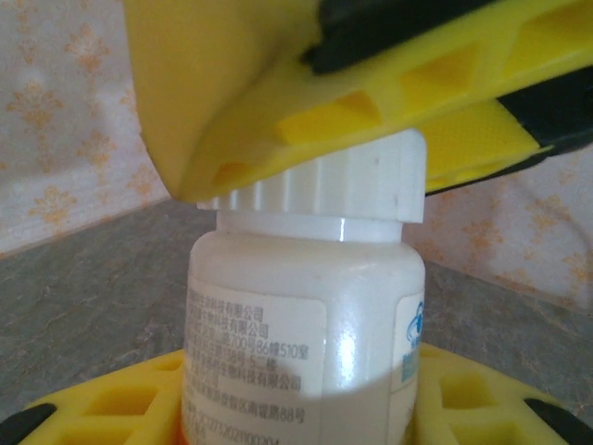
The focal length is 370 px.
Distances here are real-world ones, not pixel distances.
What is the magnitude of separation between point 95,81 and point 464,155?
50.8 centimetres

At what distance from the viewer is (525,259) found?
1.825ft

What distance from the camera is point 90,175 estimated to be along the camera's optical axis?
49.5cm

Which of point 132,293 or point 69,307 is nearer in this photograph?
point 69,307

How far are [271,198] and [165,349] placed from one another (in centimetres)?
31.3

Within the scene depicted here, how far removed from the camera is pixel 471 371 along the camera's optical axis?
0.067 metres

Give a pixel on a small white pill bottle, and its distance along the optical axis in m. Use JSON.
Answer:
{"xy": [296, 306], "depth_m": 0.052}

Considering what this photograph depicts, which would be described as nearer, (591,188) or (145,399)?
(145,399)

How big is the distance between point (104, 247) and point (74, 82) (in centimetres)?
20.6

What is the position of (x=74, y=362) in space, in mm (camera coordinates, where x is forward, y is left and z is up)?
(298, 180, -115)

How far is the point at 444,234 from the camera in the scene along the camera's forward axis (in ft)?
1.978

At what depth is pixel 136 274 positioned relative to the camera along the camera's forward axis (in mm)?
418

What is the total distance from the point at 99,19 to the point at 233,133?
1.704 feet

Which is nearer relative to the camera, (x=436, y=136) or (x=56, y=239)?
(x=436, y=136)

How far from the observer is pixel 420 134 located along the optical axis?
0.203ft

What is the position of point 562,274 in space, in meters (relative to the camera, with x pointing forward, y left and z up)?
(0.538, -0.404, -0.077)

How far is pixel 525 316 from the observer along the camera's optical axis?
449 millimetres

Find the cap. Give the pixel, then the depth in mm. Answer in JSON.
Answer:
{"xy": [315, 185], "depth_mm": 54}

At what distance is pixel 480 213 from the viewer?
567mm
